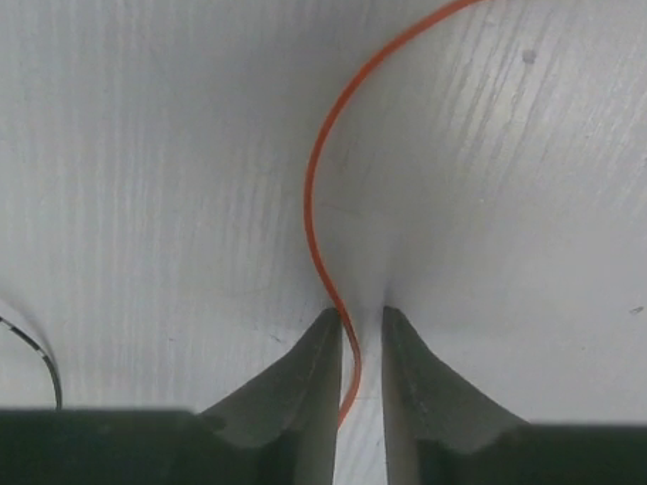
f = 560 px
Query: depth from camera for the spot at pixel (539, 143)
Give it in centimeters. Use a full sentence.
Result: The spot at pixel (539, 143) appears at a camera distance of 12.7 centimeters.
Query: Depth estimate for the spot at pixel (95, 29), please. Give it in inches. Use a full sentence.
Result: The camera is separated from the spot at pixel (95, 29) by 4.9 inches.
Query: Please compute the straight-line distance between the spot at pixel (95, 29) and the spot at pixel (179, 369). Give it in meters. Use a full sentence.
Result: Measured point to point, the spot at pixel (95, 29) and the spot at pixel (179, 369) are 0.092 meters apart.
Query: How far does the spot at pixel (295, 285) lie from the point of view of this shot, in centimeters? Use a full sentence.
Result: The range from the camera to the spot at pixel (295, 285) is 14.8 centimeters.
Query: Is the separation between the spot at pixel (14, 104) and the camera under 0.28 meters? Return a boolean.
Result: True
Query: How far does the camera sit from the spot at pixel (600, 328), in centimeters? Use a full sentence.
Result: The spot at pixel (600, 328) appears at a camera distance of 14.7 centimeters.
